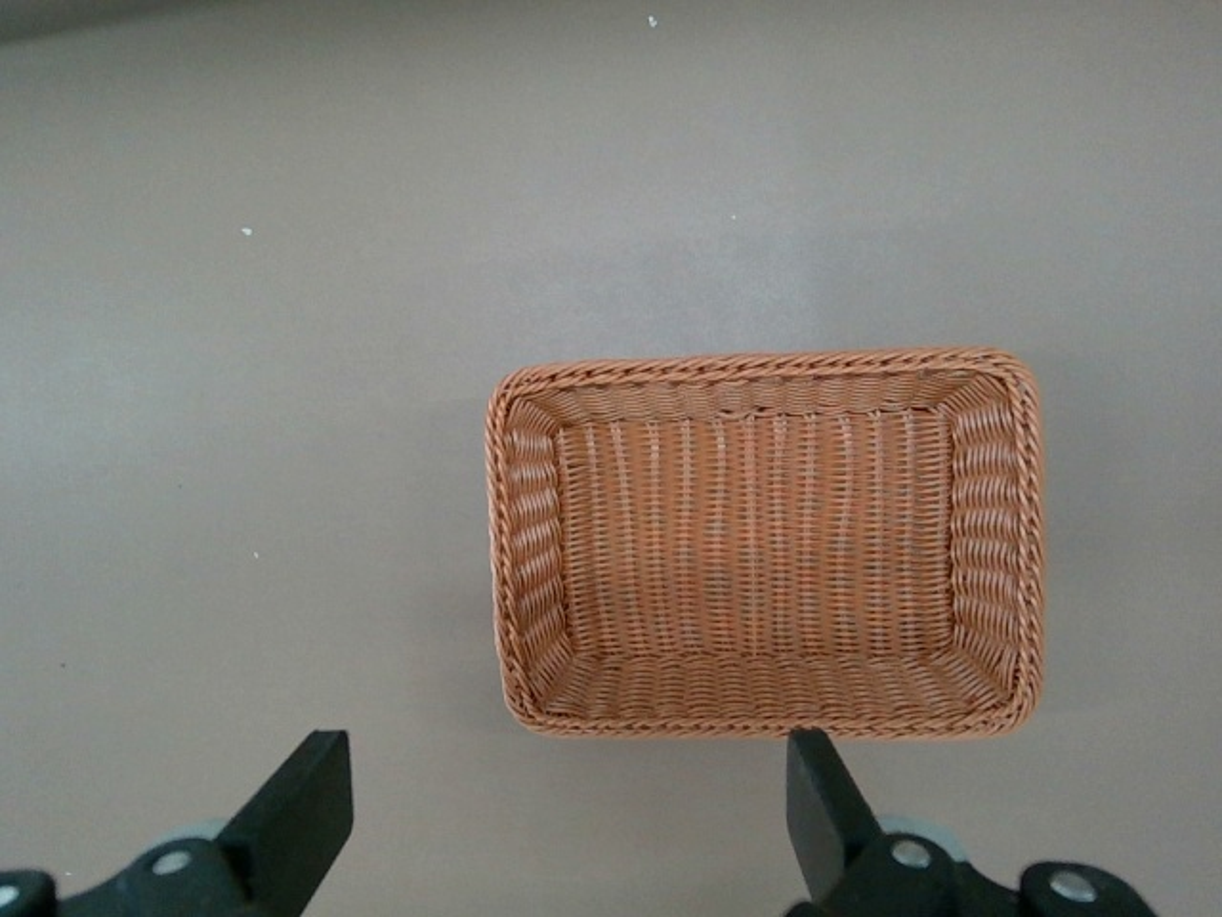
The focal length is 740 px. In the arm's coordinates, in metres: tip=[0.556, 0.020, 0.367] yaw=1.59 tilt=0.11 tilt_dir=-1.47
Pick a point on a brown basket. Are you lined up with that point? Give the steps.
Brown basket: pixel (749, 545)
Going straight down, the gripper lands at: (661, 503)
Gap right in the image ≈ 0.060 m
Gap up in the image ≈ -0.029 m
Image right, in the arm's axes = (cos(yaw), sin(yaw)) = (cos(1.59), sin(1.59)) = (-0.019, 1.000)
Image up, in the arm's axes = (-sin(yaw), cos(yaw)) = (-1.000, -0.019)
Move = gap right × image right + gap up × image up = 0.060 × (-0.019, 1.000) + (-0.029) × (-1.000, -0.019) = (0.028, 0.061) m
Goal = tip + move = (0.556, 0.020) + (0.028, 0.061) = (0.584, 0.081) m
Distance to move = √(0.028² + 0.061²) = 0.067 m
Lined up (within 0.02 m)? 0.067 ≥ 0.02, so no
